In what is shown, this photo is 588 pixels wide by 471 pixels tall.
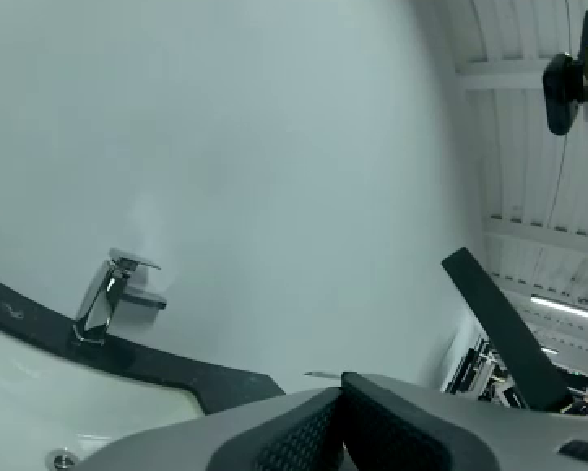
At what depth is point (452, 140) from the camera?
4.207 ft

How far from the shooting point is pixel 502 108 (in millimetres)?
1265

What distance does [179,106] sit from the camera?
463mm

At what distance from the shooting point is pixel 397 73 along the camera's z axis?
85.3cm

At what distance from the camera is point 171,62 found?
43.1 cm

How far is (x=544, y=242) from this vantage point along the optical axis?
5.615 feet

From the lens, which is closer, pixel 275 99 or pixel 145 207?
pixel 145 207

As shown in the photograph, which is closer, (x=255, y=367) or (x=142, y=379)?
(x=142, y=379)

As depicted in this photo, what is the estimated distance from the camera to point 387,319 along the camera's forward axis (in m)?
1.12

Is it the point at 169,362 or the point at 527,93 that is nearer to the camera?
the point at 169,362

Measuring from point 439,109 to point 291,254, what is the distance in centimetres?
115.0

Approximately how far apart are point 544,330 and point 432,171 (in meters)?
4.86

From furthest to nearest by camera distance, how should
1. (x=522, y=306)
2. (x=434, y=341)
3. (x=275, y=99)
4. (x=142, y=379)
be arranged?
(x=522, y=306), (x=434, y=341), (x=275, y=99), (x=142, y=379)

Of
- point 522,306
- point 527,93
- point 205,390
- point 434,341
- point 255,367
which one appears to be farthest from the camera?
point 522,306

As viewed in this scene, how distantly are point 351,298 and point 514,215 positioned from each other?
2345 mm

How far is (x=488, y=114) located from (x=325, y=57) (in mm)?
1568

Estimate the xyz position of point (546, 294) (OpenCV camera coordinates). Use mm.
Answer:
(3685, 815, 2394)

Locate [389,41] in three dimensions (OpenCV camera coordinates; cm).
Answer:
(33.4, -77.3, 78.9)

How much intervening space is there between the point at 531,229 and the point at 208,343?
2.99 meters

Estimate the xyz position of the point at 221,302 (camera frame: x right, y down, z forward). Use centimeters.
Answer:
(-18.0, 16.2, 59.1)

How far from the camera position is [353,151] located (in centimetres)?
78.0

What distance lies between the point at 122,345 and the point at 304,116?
68.6cm

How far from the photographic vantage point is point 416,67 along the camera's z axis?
929mm
